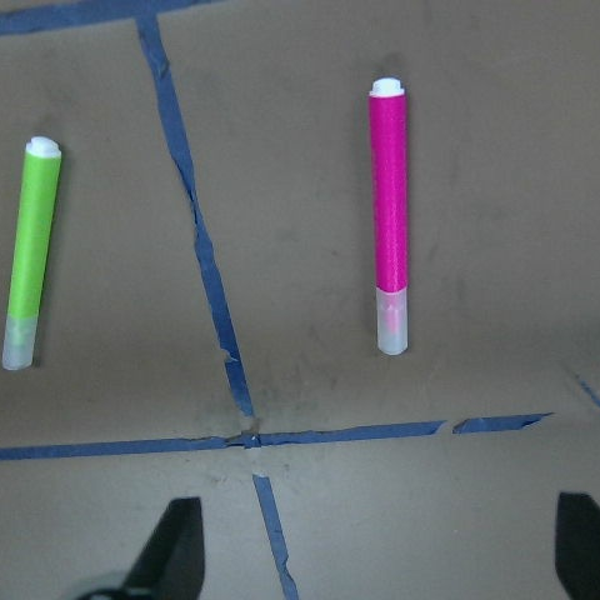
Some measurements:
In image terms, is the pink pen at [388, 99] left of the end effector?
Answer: No
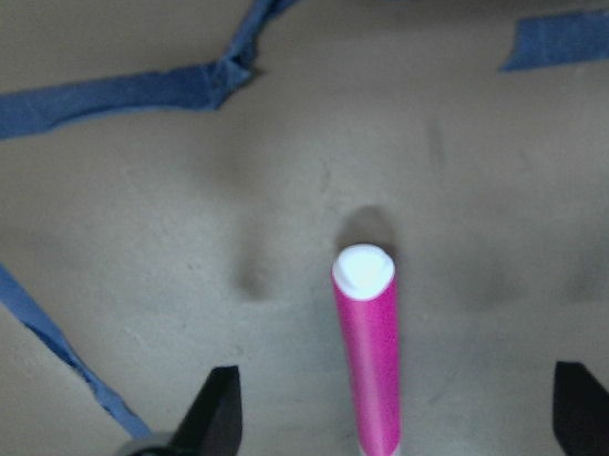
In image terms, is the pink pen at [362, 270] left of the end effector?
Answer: Yes
